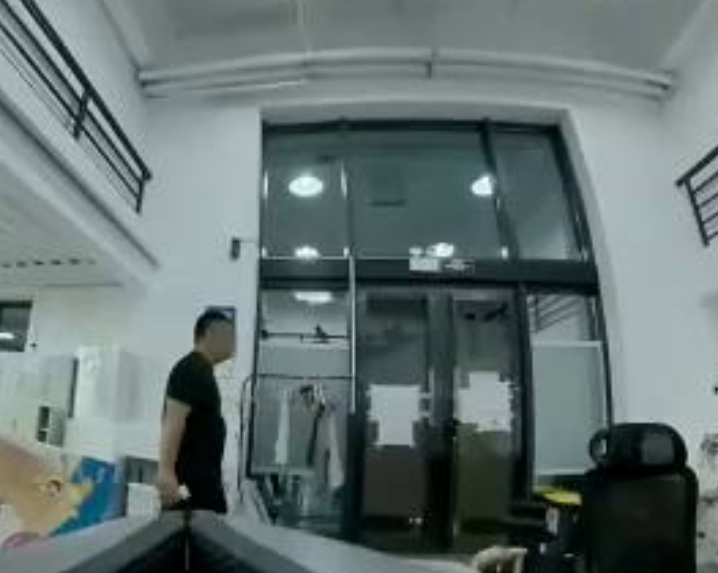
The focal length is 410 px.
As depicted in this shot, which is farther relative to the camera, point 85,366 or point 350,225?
point 350,225

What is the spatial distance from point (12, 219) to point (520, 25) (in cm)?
572.0

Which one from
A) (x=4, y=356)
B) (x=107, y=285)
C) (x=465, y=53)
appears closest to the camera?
(x=4, y=356)

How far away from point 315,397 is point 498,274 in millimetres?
2137

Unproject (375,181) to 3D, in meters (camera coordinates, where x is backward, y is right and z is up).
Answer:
(-4.513, 0.197, 1.105)

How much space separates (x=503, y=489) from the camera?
3625 mm

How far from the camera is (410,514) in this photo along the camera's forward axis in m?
3.456

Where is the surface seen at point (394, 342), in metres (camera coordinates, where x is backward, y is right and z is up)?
(-3.925, 0.332, -0.506)

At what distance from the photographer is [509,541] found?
3489 millimetres

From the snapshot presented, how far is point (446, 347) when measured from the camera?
3973 mm

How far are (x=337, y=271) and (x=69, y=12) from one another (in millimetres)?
3331

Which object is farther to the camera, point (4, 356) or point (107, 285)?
point (107, 285)

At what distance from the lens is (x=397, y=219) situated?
14.421ft

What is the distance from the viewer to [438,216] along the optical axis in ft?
14.666

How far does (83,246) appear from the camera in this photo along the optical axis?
2.583 meters

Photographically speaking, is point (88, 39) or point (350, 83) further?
point (350, 83)

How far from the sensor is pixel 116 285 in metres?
3.463

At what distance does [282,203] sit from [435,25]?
277.0 cm

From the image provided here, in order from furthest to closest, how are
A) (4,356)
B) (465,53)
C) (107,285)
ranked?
(465,53) → (107,285) → (4,356)

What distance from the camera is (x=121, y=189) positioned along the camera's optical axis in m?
3.324

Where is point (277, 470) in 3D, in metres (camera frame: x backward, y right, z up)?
(-3.418, -0.642, -1.624)

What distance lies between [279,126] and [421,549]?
14.857 feet

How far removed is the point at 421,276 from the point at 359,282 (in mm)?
587
